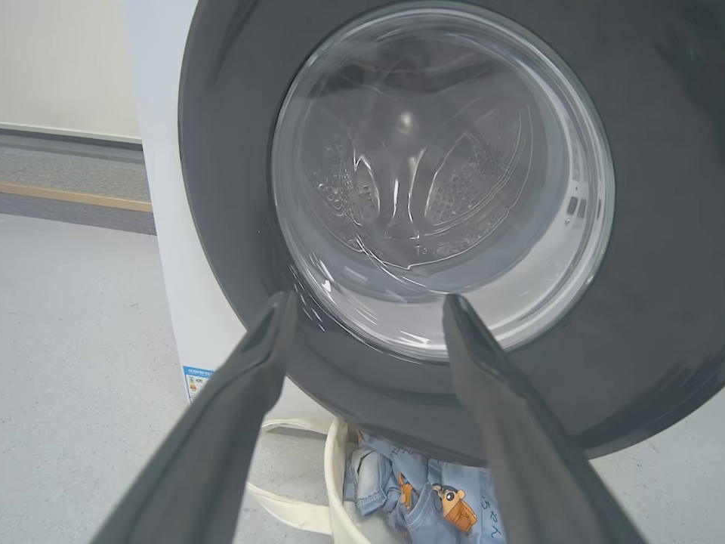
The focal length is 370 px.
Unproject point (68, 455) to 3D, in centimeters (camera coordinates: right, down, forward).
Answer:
(-49.3, 30.7, 60.9)

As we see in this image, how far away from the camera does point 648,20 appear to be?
0.909 ft

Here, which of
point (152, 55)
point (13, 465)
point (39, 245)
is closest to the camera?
point (152, 55)

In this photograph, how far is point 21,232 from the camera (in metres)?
1.190

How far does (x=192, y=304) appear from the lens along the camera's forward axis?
0.532m

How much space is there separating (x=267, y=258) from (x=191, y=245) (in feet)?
0.366

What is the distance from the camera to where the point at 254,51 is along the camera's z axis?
345mm

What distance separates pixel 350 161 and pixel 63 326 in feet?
2.745

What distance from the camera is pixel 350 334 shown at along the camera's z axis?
0.468 metres

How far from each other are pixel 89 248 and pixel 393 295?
43.20 inches

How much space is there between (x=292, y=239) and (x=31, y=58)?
4.750 feet

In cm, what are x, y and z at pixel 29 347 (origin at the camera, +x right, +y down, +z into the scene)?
(-71.7, 16.2, 80.1)

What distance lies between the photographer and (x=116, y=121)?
4.440ft

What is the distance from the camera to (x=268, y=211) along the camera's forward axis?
16.96 inches

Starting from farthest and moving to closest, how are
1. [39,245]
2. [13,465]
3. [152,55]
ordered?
[39,245], [13,465], [152,55]

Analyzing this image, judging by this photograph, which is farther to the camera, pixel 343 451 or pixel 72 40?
pixel 72 40

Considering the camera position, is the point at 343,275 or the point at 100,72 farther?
the point at 100,72

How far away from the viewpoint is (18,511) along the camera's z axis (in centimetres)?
52.6

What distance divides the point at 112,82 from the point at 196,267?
1.171 meters

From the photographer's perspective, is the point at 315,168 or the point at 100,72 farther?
the point at 100,72

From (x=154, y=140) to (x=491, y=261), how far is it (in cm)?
42.1

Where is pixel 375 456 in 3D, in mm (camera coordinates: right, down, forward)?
(18, 240, 464)

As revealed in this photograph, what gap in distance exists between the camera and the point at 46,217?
126.4 cm
